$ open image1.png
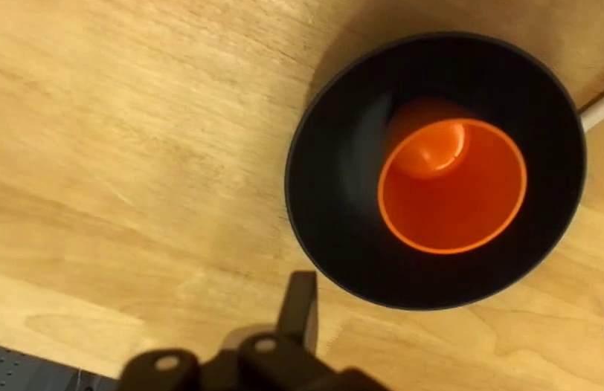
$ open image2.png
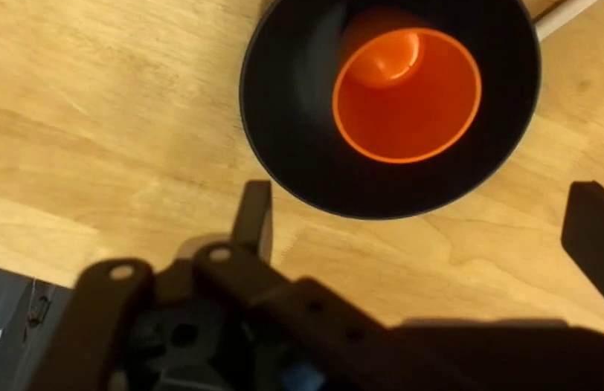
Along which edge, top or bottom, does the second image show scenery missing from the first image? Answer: bottom
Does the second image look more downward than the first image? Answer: yes
